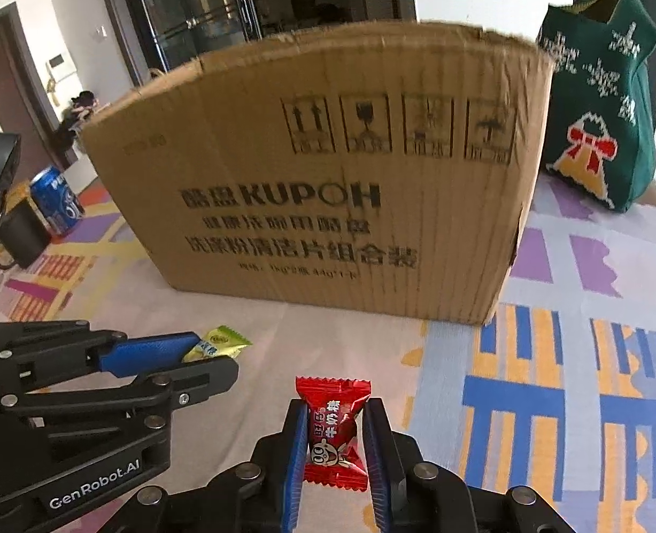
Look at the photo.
farther item, the red candy seen at <334, 433> vs the surface at <91, 226>: the surface at <91, 226>
camera range to the surface at <61, 333>: 117 mm
camera depth of the surface at <137, 266>: 284 mm
which farther the surface at <566, 447> vs the surface at <313, 356>: the surface at <313, 356>
further back: the surface at <101, 383> or the surface at <385, 115>: the surface at <101, 383>
